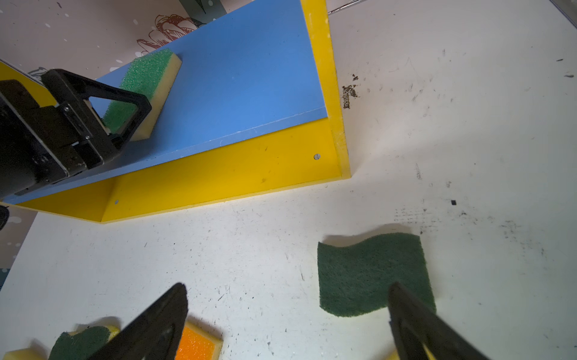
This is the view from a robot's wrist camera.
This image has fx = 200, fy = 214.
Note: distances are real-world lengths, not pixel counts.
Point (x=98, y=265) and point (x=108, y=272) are 38 millimeters apart.
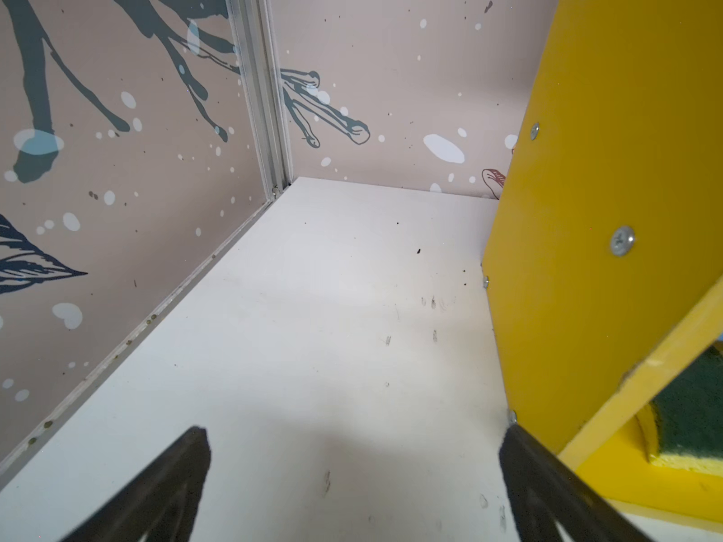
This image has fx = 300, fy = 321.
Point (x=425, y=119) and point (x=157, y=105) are 335 millimeters apart.
